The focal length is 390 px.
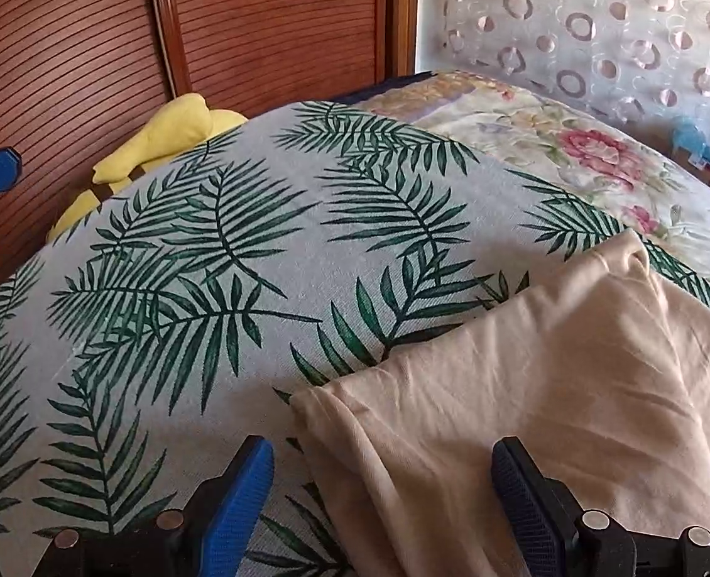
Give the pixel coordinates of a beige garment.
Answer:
[574, 386]

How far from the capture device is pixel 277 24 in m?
0.796

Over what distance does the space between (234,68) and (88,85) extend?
0.343 metres

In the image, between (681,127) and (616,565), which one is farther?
(681,127)

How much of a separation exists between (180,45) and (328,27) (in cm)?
42.9

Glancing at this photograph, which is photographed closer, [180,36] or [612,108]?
[180,36]

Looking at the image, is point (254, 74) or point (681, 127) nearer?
point (254, 74)

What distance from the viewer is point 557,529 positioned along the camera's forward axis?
0.070 m

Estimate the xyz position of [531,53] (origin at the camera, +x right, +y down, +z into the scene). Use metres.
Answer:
(0.790, -1.144, 1.505)

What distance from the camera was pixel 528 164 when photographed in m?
0.795

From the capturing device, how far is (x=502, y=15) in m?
1.474

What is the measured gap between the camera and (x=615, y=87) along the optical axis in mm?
1321

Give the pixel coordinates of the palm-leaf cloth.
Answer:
(197,292)

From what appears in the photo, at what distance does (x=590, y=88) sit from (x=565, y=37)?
0.265m

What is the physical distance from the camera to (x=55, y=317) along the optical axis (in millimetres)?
199

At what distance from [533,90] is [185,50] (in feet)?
5.233

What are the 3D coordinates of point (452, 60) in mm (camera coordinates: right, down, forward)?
(483, -1227, 1823)

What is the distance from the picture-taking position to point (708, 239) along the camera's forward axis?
25.73 inches

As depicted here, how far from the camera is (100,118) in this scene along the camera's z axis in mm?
606
